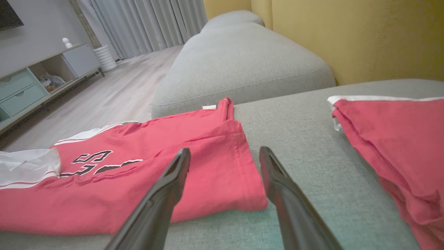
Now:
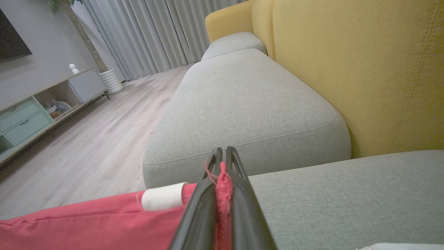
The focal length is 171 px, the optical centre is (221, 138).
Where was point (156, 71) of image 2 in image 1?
[152, 49]
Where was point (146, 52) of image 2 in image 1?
[141, 29]
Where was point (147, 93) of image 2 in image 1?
[143, 70]
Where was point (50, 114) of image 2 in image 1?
[45, 87]
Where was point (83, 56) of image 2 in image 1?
[76, 30]
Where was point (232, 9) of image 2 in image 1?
out of view
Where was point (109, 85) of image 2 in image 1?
[103, 62]
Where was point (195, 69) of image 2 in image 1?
[195, 38]
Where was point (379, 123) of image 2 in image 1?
[359, 66]
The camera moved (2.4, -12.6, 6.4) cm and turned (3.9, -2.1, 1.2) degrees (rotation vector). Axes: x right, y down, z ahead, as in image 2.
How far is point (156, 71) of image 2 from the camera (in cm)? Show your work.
Match in image 1: (152, 49)
Lens distortion: small
Without the rotation = (152, 49) rotated by (-3.9, 2.1, -1.2) degrees = (160, 66)
Shift in y = 66 - 71 = -5 px, too small to triangulate
Estimated depth ≈ 342.0 cm
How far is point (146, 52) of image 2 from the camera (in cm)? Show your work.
Match in image 1: (141, 29)
Lens distortion: small
Without the rotation = (141, 29) rotated by (-3.9, 2.1, -1.2) degrees = (149, 48)
Shift in y = 48 - 52 = -4 px, too small to triangulate
Estimated depth ≈ 322.5 cm
